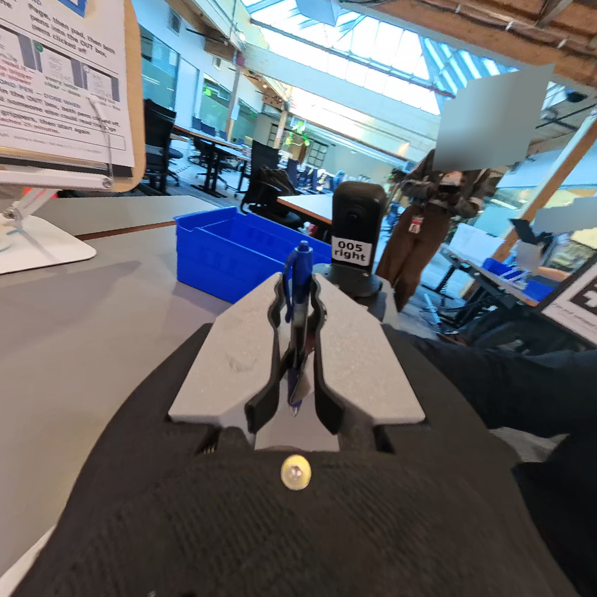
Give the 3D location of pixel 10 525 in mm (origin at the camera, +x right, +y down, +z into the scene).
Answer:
(-163, 128, 142)

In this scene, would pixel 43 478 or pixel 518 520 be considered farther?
pixel 43 478

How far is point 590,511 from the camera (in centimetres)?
25.8

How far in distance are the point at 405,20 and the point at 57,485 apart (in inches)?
192.44

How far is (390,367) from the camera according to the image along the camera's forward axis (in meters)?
0.078

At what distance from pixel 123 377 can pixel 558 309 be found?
1187 millimetres

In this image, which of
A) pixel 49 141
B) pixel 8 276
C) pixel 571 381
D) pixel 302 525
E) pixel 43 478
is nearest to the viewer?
pixel 302 525

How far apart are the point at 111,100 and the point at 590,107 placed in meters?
6.233

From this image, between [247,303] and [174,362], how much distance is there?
37 mm

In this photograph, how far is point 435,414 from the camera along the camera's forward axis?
0.211ft

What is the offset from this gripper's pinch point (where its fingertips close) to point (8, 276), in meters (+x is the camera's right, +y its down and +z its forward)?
(-0.340, -0.012, 0.142)

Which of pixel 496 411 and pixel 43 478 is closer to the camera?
pixel 43 478

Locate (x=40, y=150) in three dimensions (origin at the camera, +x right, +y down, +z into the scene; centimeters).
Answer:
(-27.3, -15.7, 26.5)

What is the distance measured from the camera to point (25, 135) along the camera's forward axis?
0.252 metres

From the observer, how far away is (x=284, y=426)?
0.253 metres

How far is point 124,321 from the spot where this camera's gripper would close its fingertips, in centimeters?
25.4

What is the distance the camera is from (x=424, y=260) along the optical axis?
77.01 inches

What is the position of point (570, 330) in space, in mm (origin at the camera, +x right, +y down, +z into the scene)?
(882, 103, 812)

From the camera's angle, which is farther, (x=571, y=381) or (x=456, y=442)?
(x=571, y=381)

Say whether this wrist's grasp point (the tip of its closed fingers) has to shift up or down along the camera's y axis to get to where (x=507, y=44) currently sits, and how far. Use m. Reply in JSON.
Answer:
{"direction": "up", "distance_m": 3.008}

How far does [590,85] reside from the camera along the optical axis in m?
2.964

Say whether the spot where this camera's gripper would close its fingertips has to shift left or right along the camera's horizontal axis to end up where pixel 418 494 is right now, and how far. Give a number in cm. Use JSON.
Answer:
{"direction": "right", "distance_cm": 2.3}

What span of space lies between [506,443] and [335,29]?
7.215m

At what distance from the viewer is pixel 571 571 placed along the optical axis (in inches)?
9.57

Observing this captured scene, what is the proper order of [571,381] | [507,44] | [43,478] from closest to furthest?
[43,478] → [571,381] → [507,44]

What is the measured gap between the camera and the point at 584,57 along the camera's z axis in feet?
9.473

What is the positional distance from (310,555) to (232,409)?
1.34 inches
